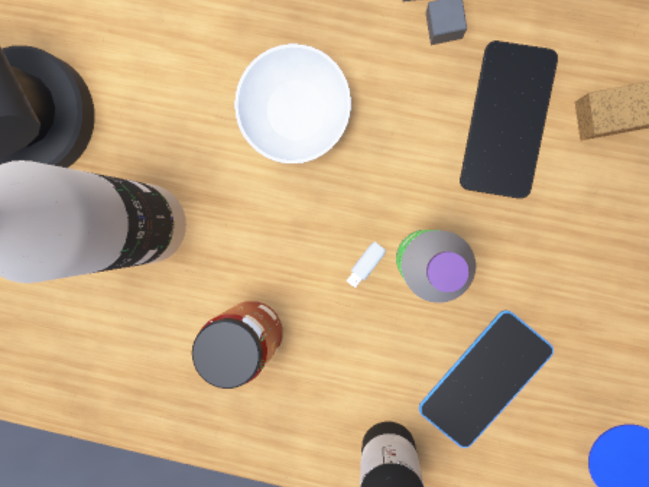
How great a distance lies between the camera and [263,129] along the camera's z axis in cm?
62.8

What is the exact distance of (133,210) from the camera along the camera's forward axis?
20.08 inches

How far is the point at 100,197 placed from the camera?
45.5 centimetres

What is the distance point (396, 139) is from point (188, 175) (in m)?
0.231

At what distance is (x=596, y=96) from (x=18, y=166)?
510mm

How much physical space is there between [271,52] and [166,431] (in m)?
0.432

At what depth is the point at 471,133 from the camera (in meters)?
0.613

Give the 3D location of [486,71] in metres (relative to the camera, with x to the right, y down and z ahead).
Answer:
(0.167, -0.176, 0.610)

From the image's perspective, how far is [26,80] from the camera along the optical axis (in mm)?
580

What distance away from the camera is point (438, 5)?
588mm

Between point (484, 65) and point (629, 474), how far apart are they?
46.2 centimetres

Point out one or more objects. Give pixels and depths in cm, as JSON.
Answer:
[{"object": "box", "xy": [629, 109], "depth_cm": 56.8}, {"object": "plug", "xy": [366, 263], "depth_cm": 62.4}, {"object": "bowl", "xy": [292, 103], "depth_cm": 63.1}, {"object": "coaster", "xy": [629, 463], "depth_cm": 61.3}]

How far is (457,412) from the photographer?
24.49 inches

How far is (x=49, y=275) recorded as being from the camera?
1.369ft

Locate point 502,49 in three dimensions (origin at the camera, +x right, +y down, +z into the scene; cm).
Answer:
(18.2, -19.8, 60.8)
